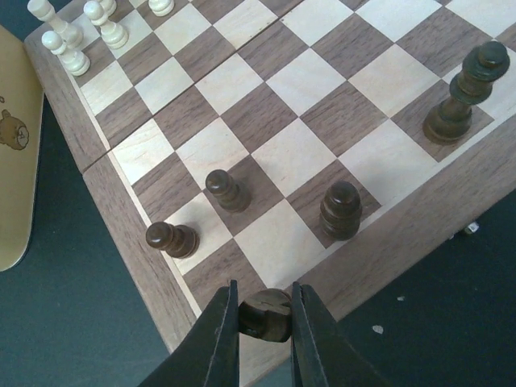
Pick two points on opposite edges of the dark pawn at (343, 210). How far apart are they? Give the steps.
Real size ≈ 1.4 cm
Endpoints: (320, 209), (361, 211)
Size in pixels = √((361 − 320)² + (211 − 209)²) = 41 px
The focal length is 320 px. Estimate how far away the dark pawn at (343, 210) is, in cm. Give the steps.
Distance from the camera = focal length × real size ÷ size in pixels = 320 × 1.4 ÷ 41 = 10.9 cm
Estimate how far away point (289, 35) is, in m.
0.175
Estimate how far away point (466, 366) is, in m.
0.131
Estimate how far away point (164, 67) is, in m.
0.192
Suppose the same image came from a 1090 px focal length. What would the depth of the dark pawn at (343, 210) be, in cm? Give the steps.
Distance from the camera = focal length × real size ÷ size in pixels = 1090 × 1.4 ÷ 41 = 37.2 cm
